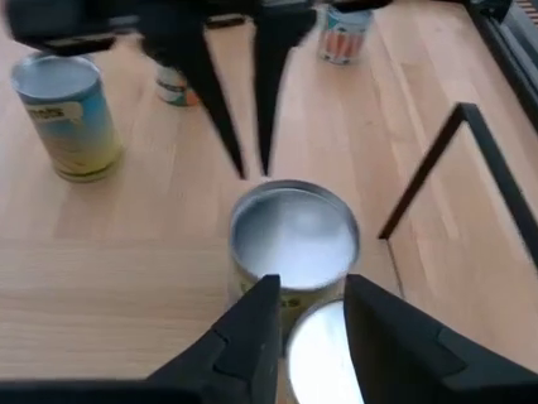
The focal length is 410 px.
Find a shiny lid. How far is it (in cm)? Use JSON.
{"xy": [323, 385], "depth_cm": 16.3}
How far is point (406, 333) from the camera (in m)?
0.072
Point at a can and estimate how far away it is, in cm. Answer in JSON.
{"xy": [54, 81], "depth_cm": 32.8}
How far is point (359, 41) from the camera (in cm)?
51.9
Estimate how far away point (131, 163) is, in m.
0.409
